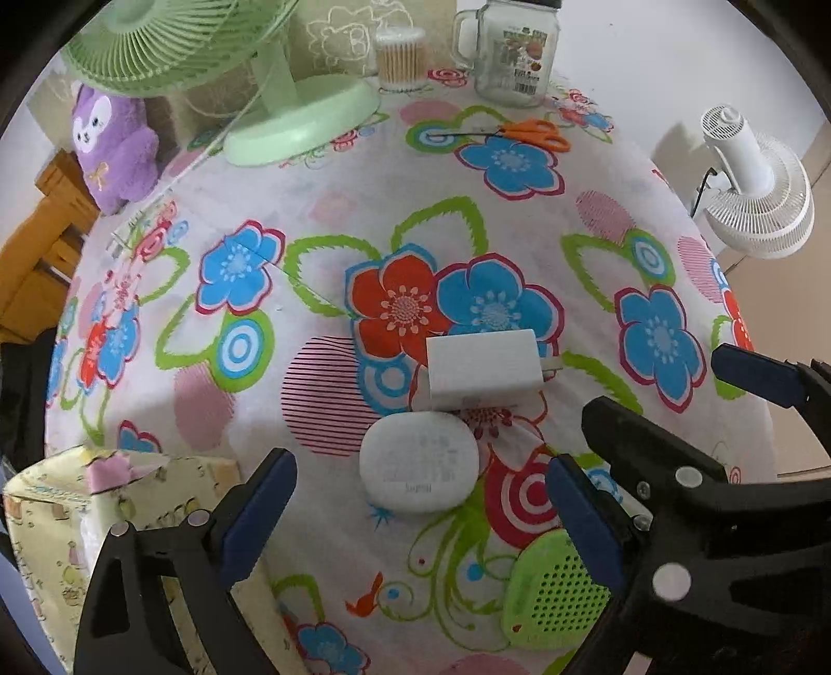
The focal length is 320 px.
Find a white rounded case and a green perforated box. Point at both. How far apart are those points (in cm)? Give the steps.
White rounded case: at (418, 468), depth: about 12.6 cm
Green perforated box: at (556, 603), depth: about 11.4 cm
Gap in the image plane: about 10.2 cm
Depth gap = 12.6 - 11.4 = 1.2 cm
Distance = sqrt(gap in the image plane^2 + depth gap^2) = sqrt(10.2^2 + 1.2^2) = 10.3 cm
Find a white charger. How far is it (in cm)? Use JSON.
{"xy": [486, 366], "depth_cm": 12.2}
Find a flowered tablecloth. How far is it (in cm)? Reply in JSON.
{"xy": [322, 218], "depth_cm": 19.6}
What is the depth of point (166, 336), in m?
0.17
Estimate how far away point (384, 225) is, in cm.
19.1
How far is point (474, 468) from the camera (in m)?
0.13
